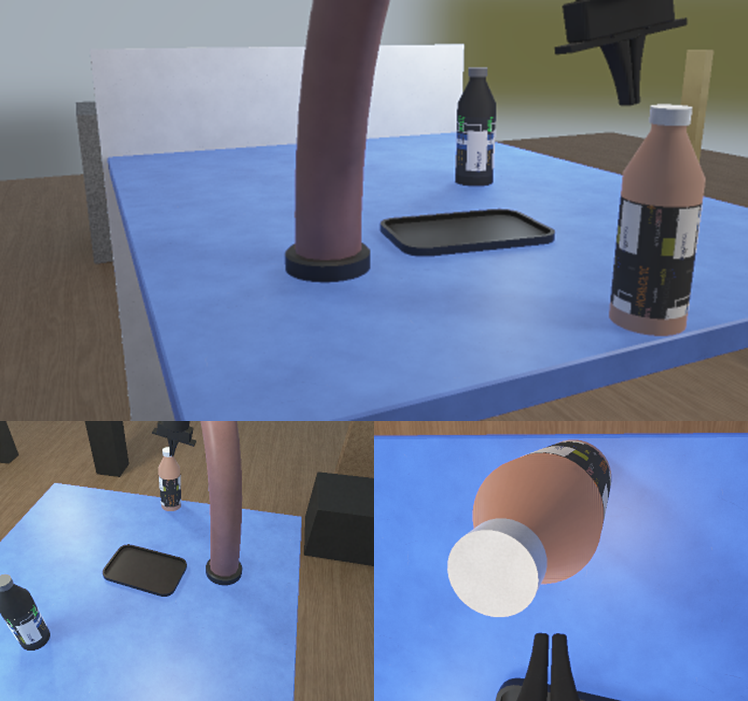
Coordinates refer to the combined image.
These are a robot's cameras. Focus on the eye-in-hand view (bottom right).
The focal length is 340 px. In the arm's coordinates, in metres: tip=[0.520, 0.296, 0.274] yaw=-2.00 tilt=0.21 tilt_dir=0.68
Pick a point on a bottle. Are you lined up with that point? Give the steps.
Bottle: at (544, 504)
Spot straight below the gripper: (595, 509)
Offset right in the image: about -0.010 m
Offset up in the image: about 0.041 m
Image right, in the arm's axes = (cos(yaw), sin(yaw)) = (cos(-2.00), sin(-2.00)) = (-0.416, -0.909)
Image up, in the arm's axes = (-sin(yaw), cos(yaw)) = (0.909, -0.416)
Move = offset right * image right + offset up * image up = -0.010 * (-0.416, -0.909) + 0.041 * (0.909, -0.416) = (0.041, -0.008) m
New position = tip + move = (0.520, 0.296) + (0.041, -0.008) = (0.561, 0.288) m
Distance to move = sqrt(0.041^2 + (-0.008)^2) = 0.042 m
Lined up (within 0.02 m)? 0.042 >= 0.02, so no
